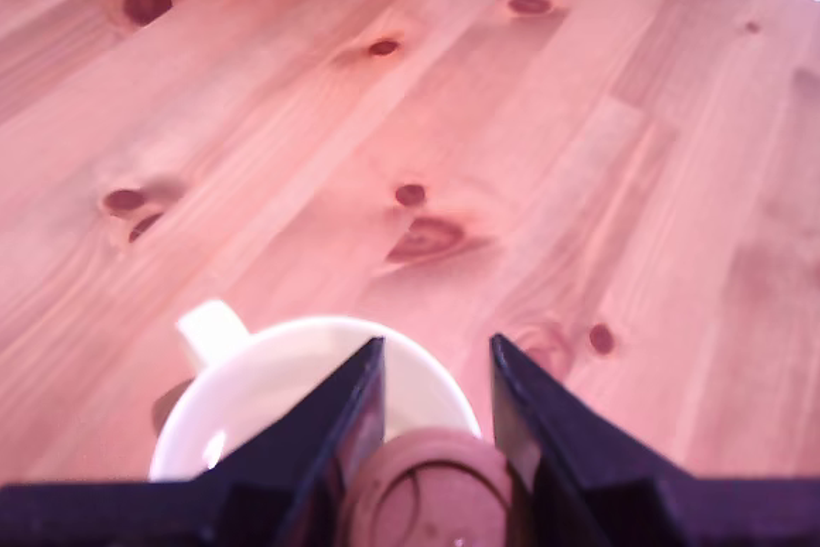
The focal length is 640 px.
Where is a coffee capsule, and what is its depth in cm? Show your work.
Pixel: (427, 492)
Edge pixels: (348, 486), (512, 486)
Apparent size = 512 - 348 = 164 px
Physical size: about 2.3 cm
Depth = focal length * physical size / apparent size = 640 * 2.3 / 164 = 9.0 cm
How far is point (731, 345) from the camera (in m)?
0.285
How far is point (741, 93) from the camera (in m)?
0.389
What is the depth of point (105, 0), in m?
0.357
